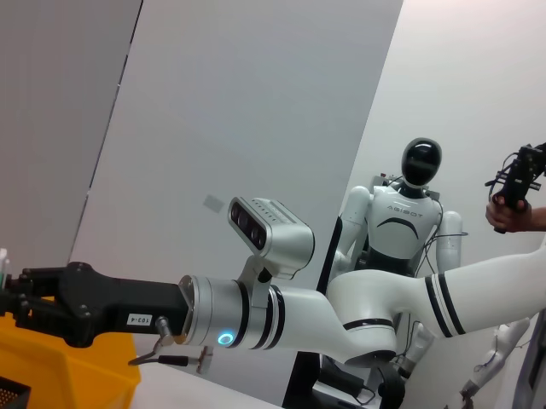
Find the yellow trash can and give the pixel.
x=60, y=371
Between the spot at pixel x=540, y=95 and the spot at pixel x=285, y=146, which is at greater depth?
spot at pixel x=540, y=95
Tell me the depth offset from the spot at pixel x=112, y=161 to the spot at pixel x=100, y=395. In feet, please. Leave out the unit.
-1
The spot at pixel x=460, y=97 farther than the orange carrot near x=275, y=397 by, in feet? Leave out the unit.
Orange carrot not found
